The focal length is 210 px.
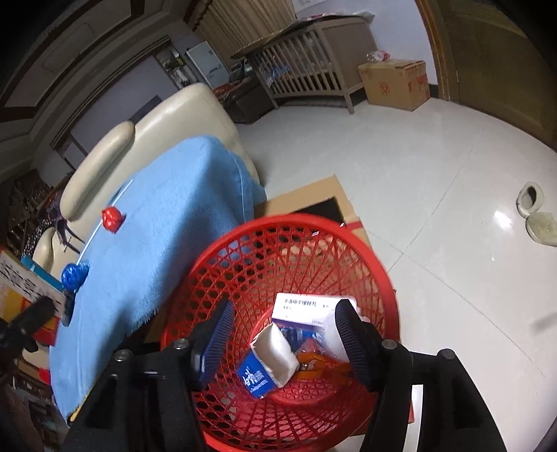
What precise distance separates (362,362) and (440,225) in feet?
2.868

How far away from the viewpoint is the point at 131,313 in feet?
0.590

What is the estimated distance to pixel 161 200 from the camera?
12.60 inches

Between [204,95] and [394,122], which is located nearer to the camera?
[204,95]

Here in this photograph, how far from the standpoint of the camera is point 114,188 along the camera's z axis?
702 mm

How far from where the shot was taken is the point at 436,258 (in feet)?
2.078

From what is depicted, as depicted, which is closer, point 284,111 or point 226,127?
point 226,127

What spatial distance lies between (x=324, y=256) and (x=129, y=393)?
0.210 metres

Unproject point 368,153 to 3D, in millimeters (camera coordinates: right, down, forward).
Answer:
(515, -538, 1112)

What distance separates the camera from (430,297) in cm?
57.2

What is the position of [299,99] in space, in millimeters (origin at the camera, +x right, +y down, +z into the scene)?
(205, -1663, 2041)

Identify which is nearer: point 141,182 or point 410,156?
point 141,182

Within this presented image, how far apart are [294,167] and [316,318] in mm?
1248

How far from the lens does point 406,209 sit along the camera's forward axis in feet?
2.637

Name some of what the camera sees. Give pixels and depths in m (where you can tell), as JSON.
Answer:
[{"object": "blue packet", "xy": [256, 377], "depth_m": 0.202}, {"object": "red mesh basket", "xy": [279, 223]}, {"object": "white printed box", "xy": [306, 308], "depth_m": 0.259}]

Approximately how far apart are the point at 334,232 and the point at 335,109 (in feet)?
6.450

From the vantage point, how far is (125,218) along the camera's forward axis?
1.309ft

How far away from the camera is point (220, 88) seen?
3.134 m
